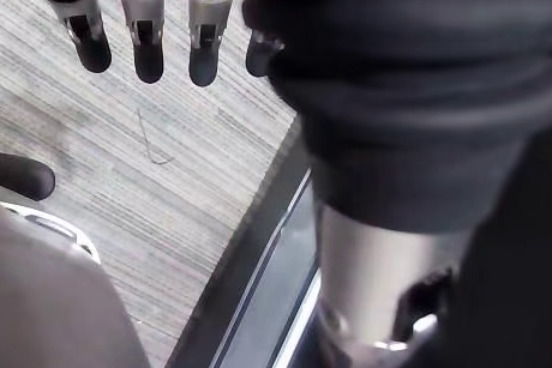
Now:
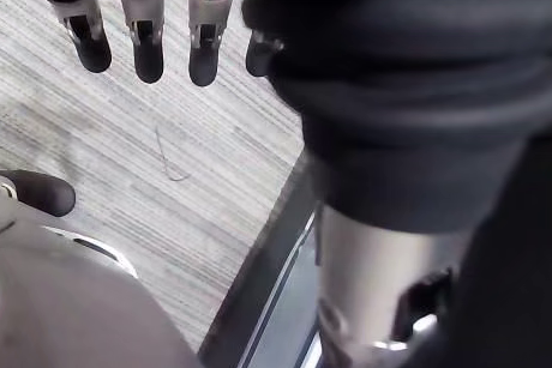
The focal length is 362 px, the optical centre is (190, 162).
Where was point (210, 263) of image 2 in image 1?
[193, 246]
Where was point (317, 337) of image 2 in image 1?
[298, 317]
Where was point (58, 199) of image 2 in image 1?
[36, 182]
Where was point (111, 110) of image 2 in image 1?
[91, 92]
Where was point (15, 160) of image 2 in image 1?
out of view
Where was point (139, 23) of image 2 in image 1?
on the gripper
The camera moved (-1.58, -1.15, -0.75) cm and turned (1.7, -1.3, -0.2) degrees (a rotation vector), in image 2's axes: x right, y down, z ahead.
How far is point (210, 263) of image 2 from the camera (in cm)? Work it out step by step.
Same point in image 1: (193, 246)
Lens distortion: small
With the camera's turn undone = (193, 246) rotated by (-1.7, 1.3, 0.2) degrees = (201, 257)
Parallax in x = 201 − 210 = -9 px, too small to triangulate
Depth by eye ≈ 64.9 cm
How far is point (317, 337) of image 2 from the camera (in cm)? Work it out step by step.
Same point in image 1: (298, 317)
Lens distortion: small
With the camera's turn undone = (298, 317) rotated by (-1.7, 1.3, 0.2) degrees = (308, 331)
Parallax in x = 308 − 317 = -9 px, too small to triangulate
Depth by eye ≈ 54.6 cm
